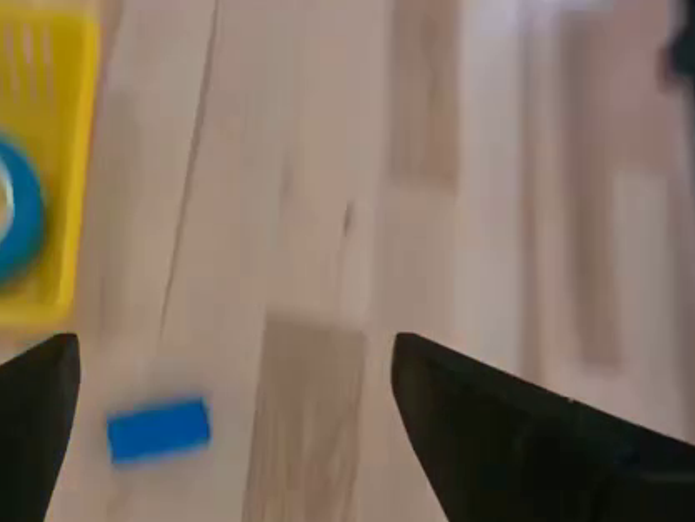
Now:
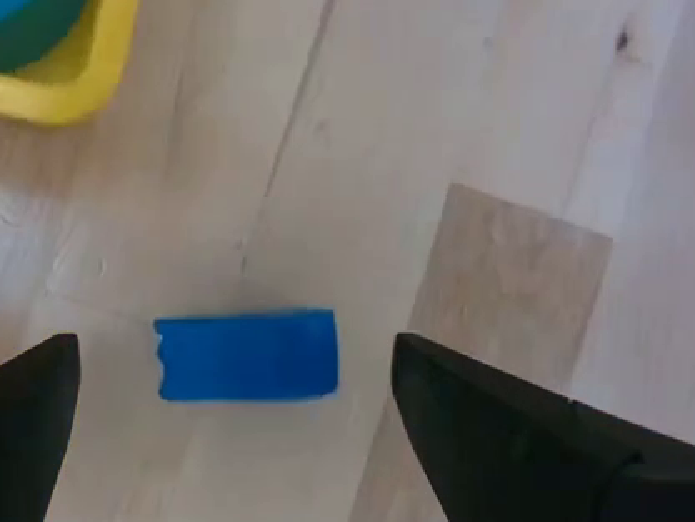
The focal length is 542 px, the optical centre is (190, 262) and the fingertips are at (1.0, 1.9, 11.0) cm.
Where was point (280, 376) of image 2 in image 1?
[176, 437]
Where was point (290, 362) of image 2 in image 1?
[181, 429]
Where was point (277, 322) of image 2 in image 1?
[170, 410]
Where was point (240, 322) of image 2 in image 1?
[152, 414]
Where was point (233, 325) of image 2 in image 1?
[148, 416]
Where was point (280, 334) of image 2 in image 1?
[173, 416]
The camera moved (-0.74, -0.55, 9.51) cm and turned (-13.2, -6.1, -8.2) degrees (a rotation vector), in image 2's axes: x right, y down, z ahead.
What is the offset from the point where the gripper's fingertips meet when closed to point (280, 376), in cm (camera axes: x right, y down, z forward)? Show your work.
In image 1: (176, 437)
Lens distortion: small
With the camera's turn undone = (176, 437) rotated by (13.2, 6.1, 8.2) degrees = (218, 307)
Shift in y = 307 - 376 = -69 px
Pixels from centre = 307 - 262 = 45 px
Depth = (focal length × move down - pixels from centre × move ahead) / shift = (542 × (-0.55) - 45 × 9.51) / (-69) = (-298.1 - 427.95) / (-69) = -726.05 / (-69) = 10.5 cm
Right of the camera = (x - centre x) × depth / focal length = (280 - 190) × 10.5 / 542 = 1.7 cm
Down from the camera = (y - centre y) × depth / focal length = (376 - 262) × 10.5 / 542 = 2.2 cm
From the fingertips = (right, down, depth) - fingertips = (1.7, 2.2, 10.5) - (1.0, 1.9, 11.0) = (0.7, 0.3, -0.5) cm
Between the fingers? yes
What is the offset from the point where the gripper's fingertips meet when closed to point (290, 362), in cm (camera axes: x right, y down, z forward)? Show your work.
In image 1: (181, 429)
Lens distortion: small
With the camera's turn undone = (181, 429) rotated by (13.2, 6.1, 8.2) degrees = (224, 301)
Shift in x = 224 - 290 = -66 px
Pixels from centre = 224 - 190 = 34 px
Depth = (focal length × move right - pixels from centre × move ahead) / shift = (542 × (-0.74) - 34 × 9.51) / (-66) = (-401.08 - 323.34) / (-66) = -724.42 / (-66) = 11.0 cm
Right of the camera = (x - centre x) × depth / focal length = (290 - 190) × 11.0 / 542 = 2.0 cm
Down from the camera = (y - centre y) × depth / focal length = (362 - 262) × 11.0 / 542 = 2.0 cm
From the fingertips = (right, down, depth) - fingertips = (2.0, 2.0, 11.0) - (1.0, 1.9, 11.0) = (1.0, 0.1, 0.0) cm
Between the fingers? yes
